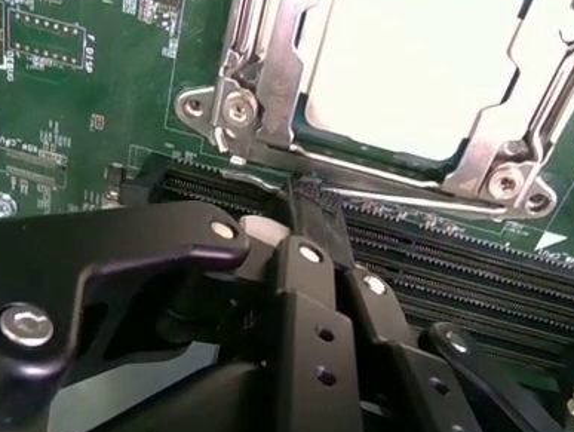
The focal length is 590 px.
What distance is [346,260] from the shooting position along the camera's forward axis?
0.434ft

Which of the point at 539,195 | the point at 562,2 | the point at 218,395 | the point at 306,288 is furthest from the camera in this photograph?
the point at 539,195

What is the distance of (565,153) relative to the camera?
0.151 m

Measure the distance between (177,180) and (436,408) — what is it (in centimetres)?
9.7

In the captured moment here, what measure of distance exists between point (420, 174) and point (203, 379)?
9.0 centimetres

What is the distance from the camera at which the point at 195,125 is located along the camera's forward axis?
15.6cm

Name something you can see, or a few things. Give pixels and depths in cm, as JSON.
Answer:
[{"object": "thin metal lever rod", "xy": [426, 205], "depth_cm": 15.9}, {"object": "cpu cover", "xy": [249, 60], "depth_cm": 14.1}]

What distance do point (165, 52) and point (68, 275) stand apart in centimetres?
8.1

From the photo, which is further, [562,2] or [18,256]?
[562,2]

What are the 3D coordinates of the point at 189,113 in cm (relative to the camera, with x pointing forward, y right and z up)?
(15.6, -2.6, 2.7)

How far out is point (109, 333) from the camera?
9.9cm

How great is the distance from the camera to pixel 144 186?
0.146 meters

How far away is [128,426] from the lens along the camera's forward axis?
70mm

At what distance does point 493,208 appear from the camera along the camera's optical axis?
0.516 feet

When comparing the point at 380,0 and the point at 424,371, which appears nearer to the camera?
the point at 424,371

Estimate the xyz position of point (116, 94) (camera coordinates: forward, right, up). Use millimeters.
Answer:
(155, -45, 32)

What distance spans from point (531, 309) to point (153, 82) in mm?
123

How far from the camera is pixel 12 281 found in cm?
7.8
